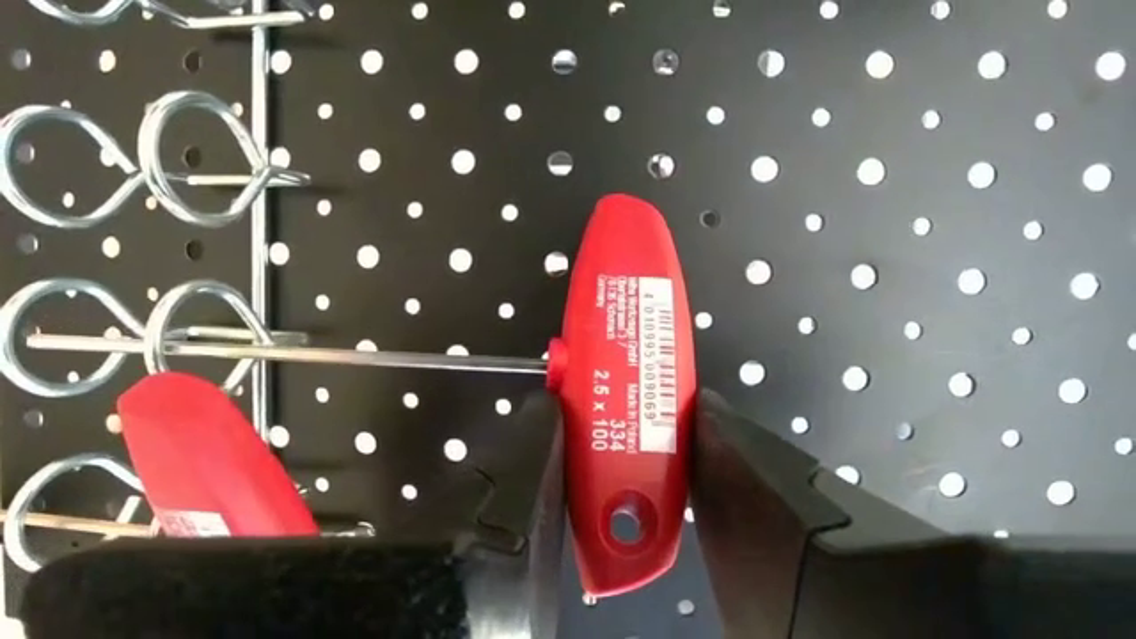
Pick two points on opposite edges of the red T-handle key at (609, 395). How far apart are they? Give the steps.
Physical span: about 2.3 cm
Endpoints: (560, 401), (696, 386)
Span in pixels = sqrt((696 - 560)^2 + (401 - 386)^2) = 137 px
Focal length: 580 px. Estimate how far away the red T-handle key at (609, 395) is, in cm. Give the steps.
Distance from the camera = focal length * physical span / span in pixels = 580 * 2.3 / 137 = 9.7 cm
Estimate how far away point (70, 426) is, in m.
0.16
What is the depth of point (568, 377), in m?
0.10
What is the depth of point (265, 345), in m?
0.14
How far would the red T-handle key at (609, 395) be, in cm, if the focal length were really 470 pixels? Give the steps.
Distance from the camera = focal length * physical span / span in pixels = 470 * 2.3 / 137 = 7.9 cm
